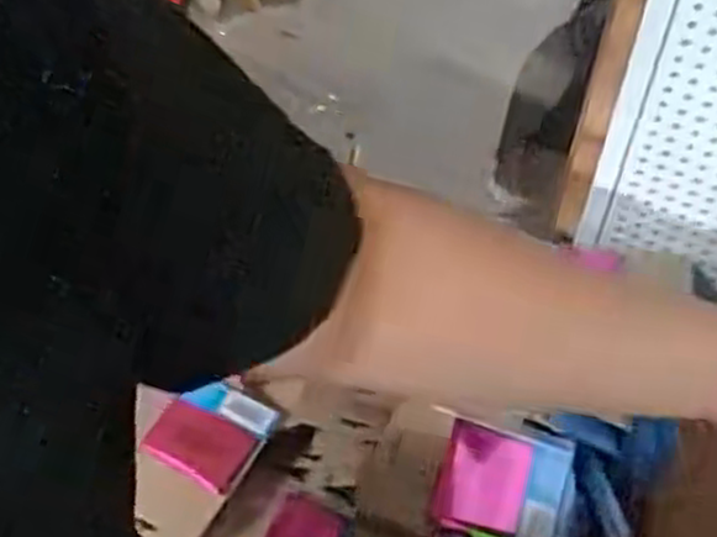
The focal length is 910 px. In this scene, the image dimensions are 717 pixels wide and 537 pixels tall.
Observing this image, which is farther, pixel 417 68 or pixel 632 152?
pixel 417 68

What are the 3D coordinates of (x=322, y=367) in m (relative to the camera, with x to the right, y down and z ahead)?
(-0.032, 0.087, 0.798)

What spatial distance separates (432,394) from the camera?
769 millimetres

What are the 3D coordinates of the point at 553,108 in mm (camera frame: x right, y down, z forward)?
(351, -289, 1649)

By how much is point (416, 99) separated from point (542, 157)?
0.450m

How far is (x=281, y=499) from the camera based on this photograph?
2.618 feet

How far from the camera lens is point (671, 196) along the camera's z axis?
2.696 ft

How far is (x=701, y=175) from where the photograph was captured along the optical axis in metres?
0.788

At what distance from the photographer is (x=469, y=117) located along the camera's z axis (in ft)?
5.687

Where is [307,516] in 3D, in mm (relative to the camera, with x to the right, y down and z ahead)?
(-44, 215, 788)

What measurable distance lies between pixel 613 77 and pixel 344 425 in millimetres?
379

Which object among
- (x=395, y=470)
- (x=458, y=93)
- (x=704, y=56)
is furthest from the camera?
(x=458, y=93)

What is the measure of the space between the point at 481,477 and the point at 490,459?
16mm

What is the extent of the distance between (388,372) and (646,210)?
0.941 feet

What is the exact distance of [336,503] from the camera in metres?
0.789

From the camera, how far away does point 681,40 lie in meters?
0.704

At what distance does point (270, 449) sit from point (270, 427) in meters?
0.025

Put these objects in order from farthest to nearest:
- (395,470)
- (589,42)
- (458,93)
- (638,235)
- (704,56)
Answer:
(458,93), (589,42), (638,235), (395,470), (704,56)

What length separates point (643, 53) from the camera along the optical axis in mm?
739

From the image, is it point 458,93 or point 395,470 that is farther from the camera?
point 458,93

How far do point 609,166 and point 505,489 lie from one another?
31.6cm

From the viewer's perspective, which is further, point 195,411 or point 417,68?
point 417,68

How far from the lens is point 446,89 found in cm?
172.8
